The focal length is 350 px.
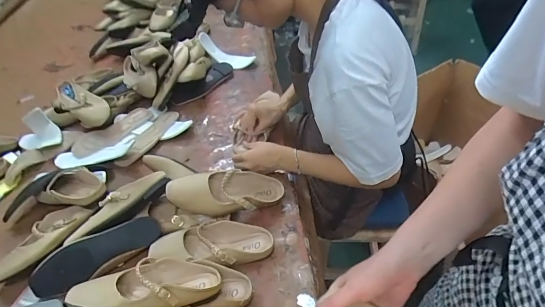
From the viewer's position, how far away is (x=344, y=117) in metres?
0.580

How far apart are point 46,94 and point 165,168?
69.7cm

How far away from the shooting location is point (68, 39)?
4.062ft

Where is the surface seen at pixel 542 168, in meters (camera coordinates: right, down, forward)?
(0.184, 0.010, 0.240)

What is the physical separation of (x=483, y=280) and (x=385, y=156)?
259 millimetres

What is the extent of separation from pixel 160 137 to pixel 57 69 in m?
0.566

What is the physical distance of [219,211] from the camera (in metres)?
0.673

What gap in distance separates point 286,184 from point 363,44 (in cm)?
35.8

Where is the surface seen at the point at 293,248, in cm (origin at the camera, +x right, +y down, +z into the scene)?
(4.0, 17.8, 66.1)

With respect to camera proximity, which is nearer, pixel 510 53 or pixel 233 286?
pixel 510 53

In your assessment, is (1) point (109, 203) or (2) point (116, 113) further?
(2) point (116, 113)

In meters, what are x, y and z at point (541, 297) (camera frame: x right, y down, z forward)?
(0.180, 0.096, 0.236)

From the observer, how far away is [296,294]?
1.973ft

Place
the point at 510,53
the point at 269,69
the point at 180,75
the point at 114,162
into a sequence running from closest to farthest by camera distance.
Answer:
the point at 510,53
the point at 114,162
the point at 180,75
the point at 269,69

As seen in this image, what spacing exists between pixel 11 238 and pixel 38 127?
0.307m

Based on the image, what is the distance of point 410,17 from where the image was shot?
100.47 inches

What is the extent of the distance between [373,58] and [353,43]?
4.3 cm

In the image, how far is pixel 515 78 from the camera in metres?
0.316

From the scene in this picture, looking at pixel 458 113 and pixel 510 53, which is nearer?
pixel 510 53

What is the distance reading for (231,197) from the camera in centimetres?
67.8

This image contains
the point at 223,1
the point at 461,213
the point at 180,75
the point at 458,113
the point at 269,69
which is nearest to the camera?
the point at 461,213

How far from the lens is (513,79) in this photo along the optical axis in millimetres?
317

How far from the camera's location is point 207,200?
25.90 inches
